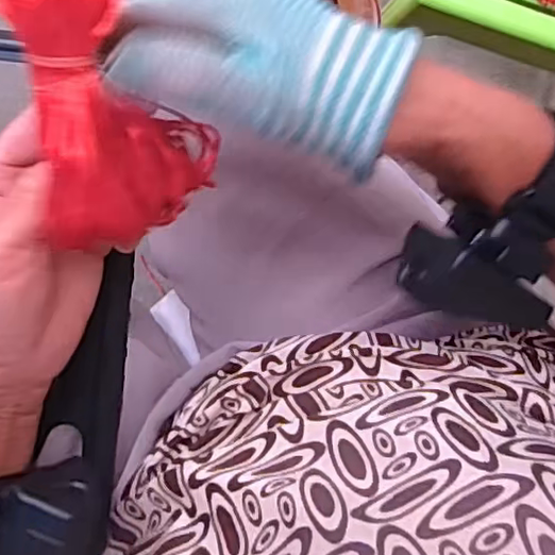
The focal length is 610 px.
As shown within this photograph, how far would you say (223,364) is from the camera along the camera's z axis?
362 mm

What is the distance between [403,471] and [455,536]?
3.8 centimetres

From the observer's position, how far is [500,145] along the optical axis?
0.231 meters

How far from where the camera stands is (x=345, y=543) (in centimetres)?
23.3

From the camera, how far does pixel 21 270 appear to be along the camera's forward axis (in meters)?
0.248

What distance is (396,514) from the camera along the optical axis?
240 mm

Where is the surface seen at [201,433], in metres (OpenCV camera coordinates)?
(-0.038, 0.072, 0.328)

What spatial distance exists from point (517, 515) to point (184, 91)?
0.177 m

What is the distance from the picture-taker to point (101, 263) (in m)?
0.312

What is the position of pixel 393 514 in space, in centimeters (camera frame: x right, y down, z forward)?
(4.1, 7.9, 23.9)

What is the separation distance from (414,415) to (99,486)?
0.164m

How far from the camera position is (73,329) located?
0.295 meters

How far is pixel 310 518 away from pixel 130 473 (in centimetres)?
12.8

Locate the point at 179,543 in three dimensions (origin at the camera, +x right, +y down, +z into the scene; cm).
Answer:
(-4.2, 10.7, 28.9)

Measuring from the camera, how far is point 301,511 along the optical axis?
0.252m

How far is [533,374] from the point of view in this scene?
35.0 centimetres
